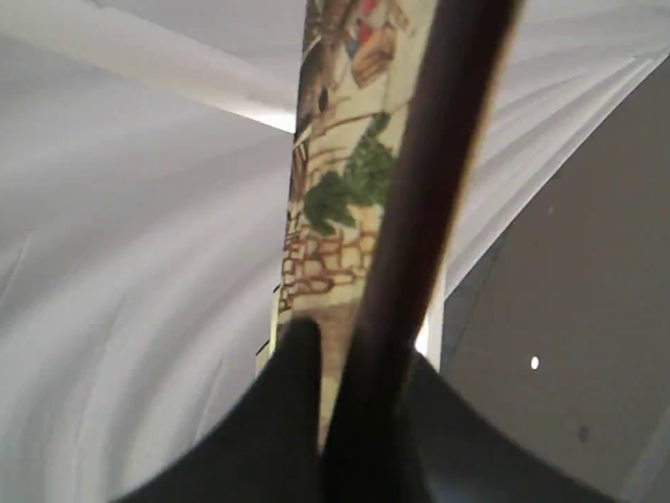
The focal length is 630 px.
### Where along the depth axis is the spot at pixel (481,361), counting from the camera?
Its depth is about 383.9 cm.

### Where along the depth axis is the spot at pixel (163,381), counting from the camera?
Its depth is about 145.4 cm.

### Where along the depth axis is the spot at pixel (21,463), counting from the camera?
Its depth is about 145.9 cm.

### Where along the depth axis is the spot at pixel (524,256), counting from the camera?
Its depth is about 360.1 cm.

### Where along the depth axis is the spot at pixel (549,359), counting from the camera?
Its depth is about 350.5 cm.

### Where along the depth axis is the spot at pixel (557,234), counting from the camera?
Its depth is about 344.7 cm.

